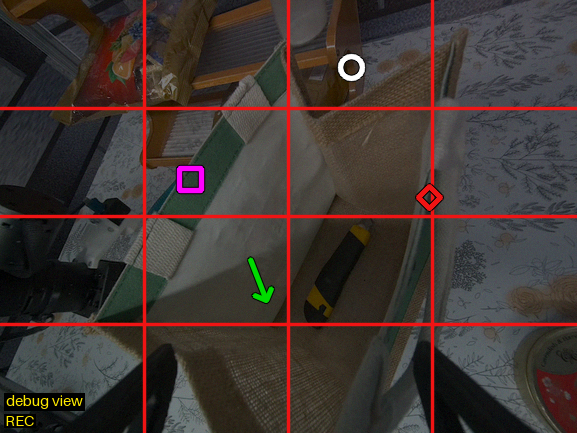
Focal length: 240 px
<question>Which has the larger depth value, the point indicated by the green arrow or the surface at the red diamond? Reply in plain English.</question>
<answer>Looks like the point indicated by the green arrow.</answer>
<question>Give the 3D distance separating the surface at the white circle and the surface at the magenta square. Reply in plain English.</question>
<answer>About 30.5 cm.</answer>
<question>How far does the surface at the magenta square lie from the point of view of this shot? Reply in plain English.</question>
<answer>About 19.4 cm from the camera.</answer>
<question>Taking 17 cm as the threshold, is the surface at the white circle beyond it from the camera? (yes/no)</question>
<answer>yes</answer>
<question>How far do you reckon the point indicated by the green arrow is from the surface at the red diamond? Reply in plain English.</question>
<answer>I'd say 24.9 cm.</answer>
